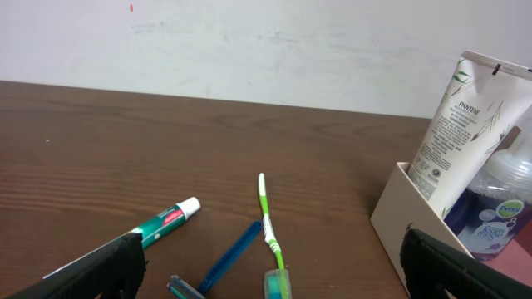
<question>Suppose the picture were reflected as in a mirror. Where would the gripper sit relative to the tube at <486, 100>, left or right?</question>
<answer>Right</answer>
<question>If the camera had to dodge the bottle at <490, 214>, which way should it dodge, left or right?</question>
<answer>Left</answer>
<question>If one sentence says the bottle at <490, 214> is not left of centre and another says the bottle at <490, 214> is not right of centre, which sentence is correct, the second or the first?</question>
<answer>The first</answer>
